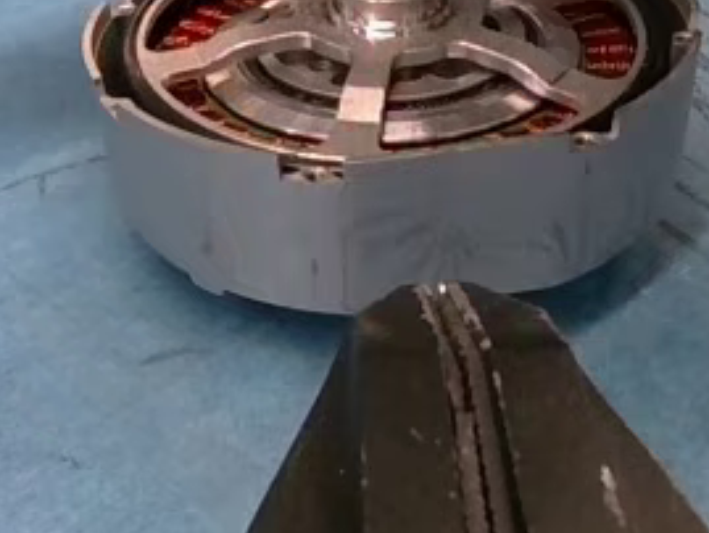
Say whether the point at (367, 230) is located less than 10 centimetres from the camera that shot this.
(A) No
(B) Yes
A
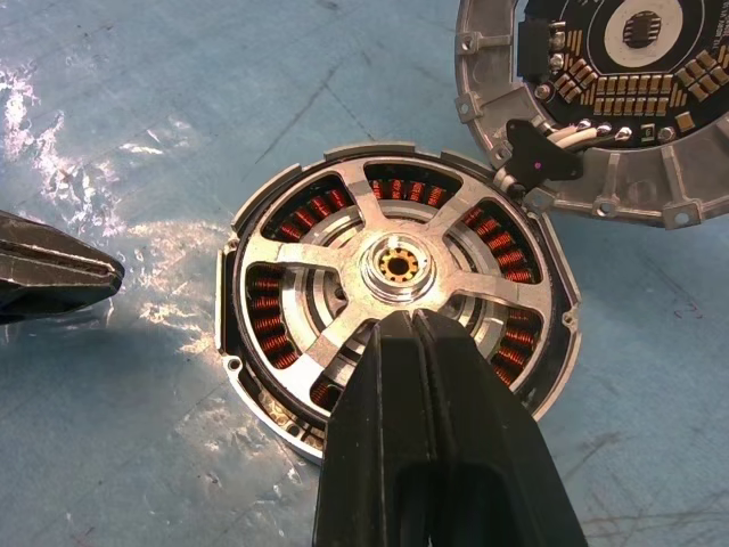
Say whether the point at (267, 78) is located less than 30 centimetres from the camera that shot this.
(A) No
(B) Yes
B
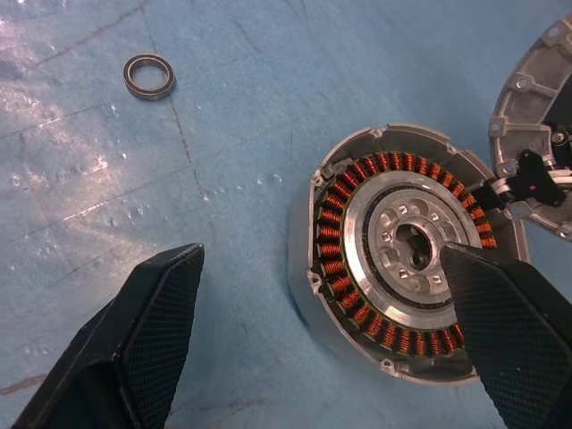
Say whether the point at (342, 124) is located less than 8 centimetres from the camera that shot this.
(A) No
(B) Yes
A
